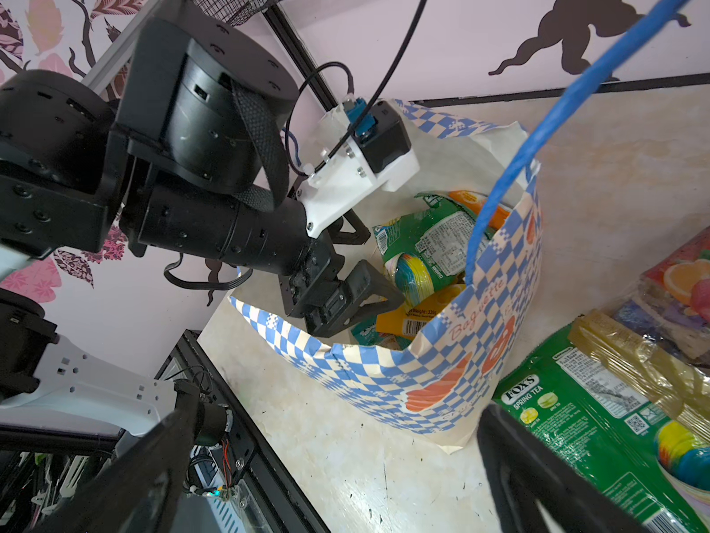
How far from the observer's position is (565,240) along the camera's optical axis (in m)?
0.412

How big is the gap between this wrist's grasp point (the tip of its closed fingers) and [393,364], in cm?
8.3

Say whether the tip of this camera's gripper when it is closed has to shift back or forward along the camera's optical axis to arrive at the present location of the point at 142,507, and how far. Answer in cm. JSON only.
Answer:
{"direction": "back", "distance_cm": 2.9}

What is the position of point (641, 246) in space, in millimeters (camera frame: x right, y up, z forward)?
(331, 22, 370)

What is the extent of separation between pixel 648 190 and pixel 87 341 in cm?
99.7

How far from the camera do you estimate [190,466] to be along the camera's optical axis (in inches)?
21.02

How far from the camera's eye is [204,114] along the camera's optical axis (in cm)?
13.5

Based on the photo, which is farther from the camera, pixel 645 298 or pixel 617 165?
pixel 617 165

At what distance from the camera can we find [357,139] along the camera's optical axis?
0.201m

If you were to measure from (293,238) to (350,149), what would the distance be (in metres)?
0.072

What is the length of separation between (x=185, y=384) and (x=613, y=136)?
721 millimetres

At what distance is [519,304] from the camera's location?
245 mm

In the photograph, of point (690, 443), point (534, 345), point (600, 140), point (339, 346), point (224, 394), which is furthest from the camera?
point (224, 394)

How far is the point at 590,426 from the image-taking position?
0.970ft

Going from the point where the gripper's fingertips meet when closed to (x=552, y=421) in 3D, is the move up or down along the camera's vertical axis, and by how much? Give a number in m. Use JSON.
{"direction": "down", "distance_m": 0.093}

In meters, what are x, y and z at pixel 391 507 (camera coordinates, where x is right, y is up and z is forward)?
(0.042, -0.271, 0.373)

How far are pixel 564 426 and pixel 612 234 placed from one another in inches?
9.05

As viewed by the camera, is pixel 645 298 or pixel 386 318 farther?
pixel 386 318

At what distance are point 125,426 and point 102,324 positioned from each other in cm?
36.1

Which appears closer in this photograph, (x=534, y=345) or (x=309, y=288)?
(x=309, y=288)

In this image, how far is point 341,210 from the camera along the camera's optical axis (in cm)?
21.8

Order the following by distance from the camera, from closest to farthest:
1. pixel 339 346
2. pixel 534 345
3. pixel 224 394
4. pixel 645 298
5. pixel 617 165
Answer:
pixel 339 346
pixel 645 298
pixel 534 345
pixel 617 165
pixel 224 394

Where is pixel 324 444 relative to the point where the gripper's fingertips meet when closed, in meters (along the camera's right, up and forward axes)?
(-0.041, -0.198, 0.353)

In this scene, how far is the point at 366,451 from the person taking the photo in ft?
1.364

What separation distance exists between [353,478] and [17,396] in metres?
0.380

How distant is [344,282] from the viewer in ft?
0.744

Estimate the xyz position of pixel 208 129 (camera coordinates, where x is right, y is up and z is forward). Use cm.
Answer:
(-7.2, 6.2, 13.9)
